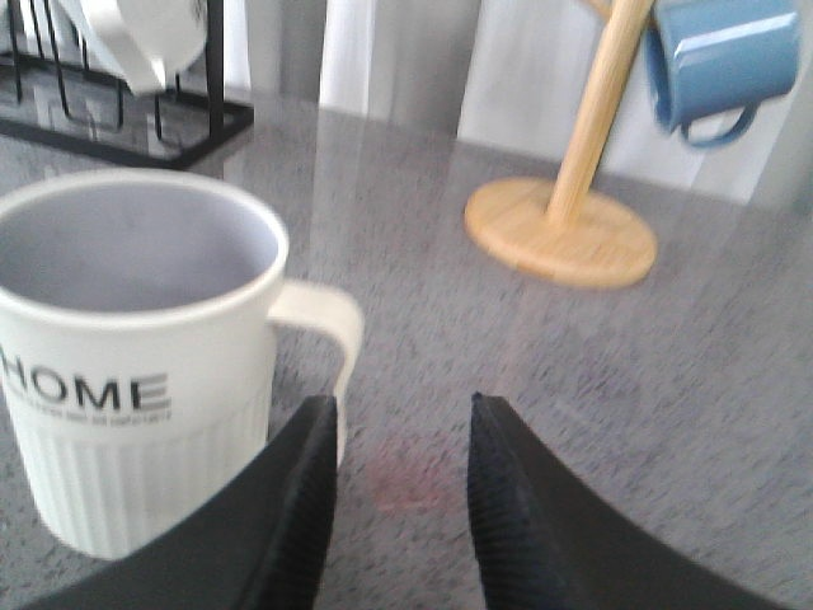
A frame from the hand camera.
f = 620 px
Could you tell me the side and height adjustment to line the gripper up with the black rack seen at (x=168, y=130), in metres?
left 0.177 and up 0.019
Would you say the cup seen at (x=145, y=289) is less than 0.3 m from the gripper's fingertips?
yep
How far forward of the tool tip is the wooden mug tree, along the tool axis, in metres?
0.304
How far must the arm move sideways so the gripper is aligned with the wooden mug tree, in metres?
right 0.104
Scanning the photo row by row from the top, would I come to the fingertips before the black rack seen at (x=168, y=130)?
nope
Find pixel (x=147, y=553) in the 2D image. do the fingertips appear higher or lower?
higher
